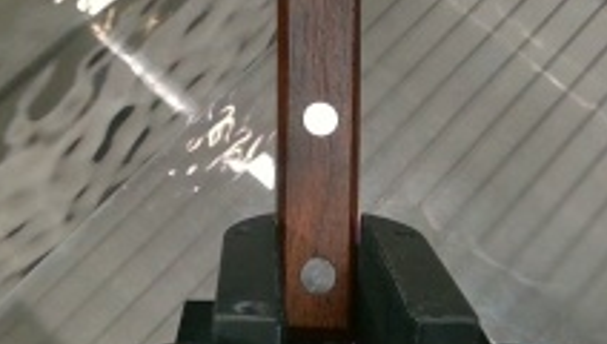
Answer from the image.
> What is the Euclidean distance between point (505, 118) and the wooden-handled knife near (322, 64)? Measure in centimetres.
about 13.0 cm
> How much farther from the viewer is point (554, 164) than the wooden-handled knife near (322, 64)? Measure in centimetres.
about 11.0 cm
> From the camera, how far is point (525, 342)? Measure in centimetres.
about 17.9 cm
